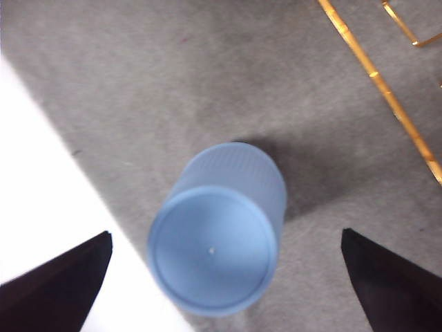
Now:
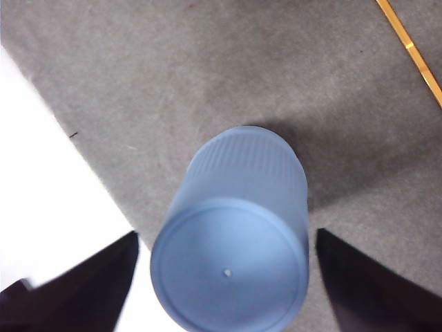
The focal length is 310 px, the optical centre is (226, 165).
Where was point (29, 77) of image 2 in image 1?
[39, 102]
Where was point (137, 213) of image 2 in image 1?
[131, 224]
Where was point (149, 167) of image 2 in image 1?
[145, 180]
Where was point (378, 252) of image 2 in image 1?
hidden
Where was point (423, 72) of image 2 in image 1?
[384, 94]
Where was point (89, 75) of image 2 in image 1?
[93, 99]
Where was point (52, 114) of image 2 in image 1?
[58, 134]
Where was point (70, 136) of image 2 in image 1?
[73, 154]
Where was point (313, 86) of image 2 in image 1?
[291, 106]
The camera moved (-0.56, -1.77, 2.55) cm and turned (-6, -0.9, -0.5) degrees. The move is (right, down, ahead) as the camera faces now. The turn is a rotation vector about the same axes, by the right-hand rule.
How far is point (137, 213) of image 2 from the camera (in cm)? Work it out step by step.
Same point in image 1: (131, 224)
Lens distortion: small
With the camera's turn undone = (131, 224) rotated by (6, 0.9, 0.5) degrees = (137, 190)
Disparity in y = 190 − 213 = -23 px
Pixels from centre = 190 − 165 = 25 px
Depth = (focal length × move down − pixels from centre × move ahead) / disparity = (310 × (-1.77) − 25 × 2.55) / (-23) = (-548.7 − 63.75) / (-23) = -612.45 / (-23) = 26.6 cm
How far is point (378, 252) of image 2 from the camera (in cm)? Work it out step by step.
Same point in image 1: hidden, so can't triangulate
Estimated depth ≈ 24.9 cm
